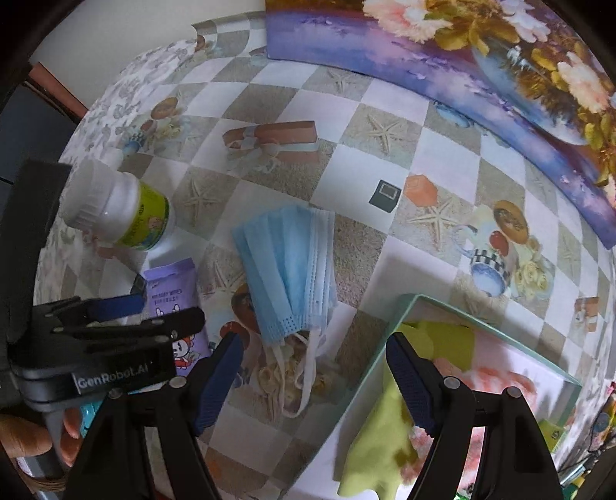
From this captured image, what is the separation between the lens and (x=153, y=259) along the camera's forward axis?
0.634 feet

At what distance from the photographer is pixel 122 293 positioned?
19.3cm

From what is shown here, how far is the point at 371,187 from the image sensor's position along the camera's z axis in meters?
0.181

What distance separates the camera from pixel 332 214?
0.552 ft

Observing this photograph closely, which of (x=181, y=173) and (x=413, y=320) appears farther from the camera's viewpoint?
(x=181, y=173)

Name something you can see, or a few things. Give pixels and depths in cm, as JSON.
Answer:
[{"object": "green-rimmed box", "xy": [407, 308], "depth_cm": 13.8}, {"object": "white bottle", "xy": [115, 212], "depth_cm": 12.0}, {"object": "checkered tablecloth", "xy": [346, 115], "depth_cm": 19.1}]

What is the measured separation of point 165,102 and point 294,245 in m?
0.299

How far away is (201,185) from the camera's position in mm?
196

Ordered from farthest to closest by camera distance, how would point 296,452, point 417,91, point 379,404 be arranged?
1. point 417,91
2. point 296,452
3. point 379,404

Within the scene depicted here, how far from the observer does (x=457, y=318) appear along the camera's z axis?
156 mm

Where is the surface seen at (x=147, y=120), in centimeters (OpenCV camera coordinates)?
(-23.0, -20.9, 21.9)

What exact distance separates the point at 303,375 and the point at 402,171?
0.187 m

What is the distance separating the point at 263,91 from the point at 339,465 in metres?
0.384

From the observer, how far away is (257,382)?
0.173 metres

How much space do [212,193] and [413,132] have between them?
0.198 metres

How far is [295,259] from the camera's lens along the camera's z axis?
15.9cm

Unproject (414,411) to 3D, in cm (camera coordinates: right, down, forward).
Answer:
(3.9, 5.4, 7.3)
